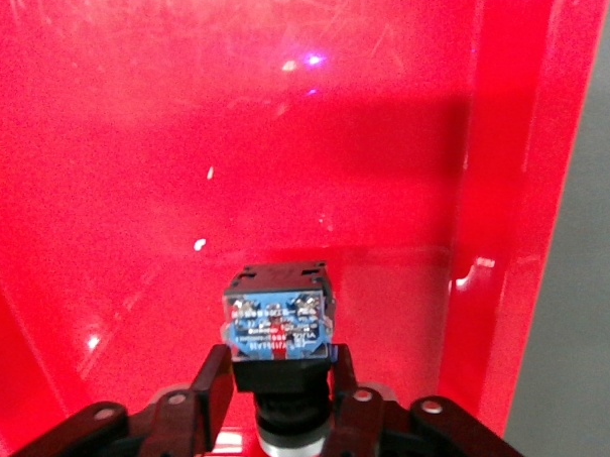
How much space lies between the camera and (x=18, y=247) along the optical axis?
7.19 inches

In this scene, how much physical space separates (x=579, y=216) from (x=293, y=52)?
13.6 centimetres

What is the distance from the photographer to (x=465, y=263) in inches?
6.59

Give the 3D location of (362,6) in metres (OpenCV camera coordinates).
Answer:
(0.020, -0.076, 0.134)

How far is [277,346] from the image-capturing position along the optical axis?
0.436 ft

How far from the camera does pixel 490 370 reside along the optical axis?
0.164m

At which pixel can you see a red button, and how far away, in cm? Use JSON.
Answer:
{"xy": [279, 318], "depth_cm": 13.1}

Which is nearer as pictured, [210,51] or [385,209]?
[210,51]

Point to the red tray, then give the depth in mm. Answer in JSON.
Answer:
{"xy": [181, 140], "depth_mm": 158}

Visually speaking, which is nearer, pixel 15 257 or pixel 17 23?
pixel 17 23

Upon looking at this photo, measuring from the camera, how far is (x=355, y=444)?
0.087 metres

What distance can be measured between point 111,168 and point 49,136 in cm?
2.6

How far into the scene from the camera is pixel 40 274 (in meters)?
0.189

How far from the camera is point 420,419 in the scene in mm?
104

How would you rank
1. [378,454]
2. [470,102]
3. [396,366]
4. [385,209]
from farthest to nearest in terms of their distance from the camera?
[396,366] → [385,209] → [470,102] → [378,454]

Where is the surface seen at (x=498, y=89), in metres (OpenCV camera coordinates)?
(0.066, -0.047, 0.132)

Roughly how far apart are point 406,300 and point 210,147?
11.3 cm

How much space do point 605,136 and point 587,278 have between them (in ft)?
0.218

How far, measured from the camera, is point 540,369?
0.203 metres
